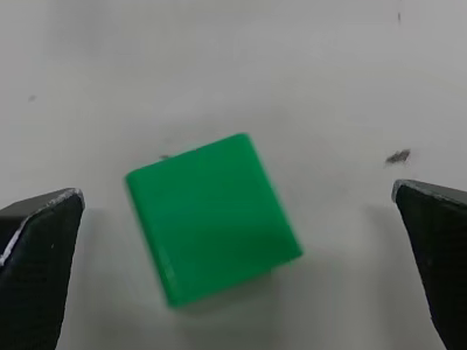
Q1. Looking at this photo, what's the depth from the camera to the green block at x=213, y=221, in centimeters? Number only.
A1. 9.4

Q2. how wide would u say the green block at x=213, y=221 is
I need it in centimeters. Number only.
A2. 2.8

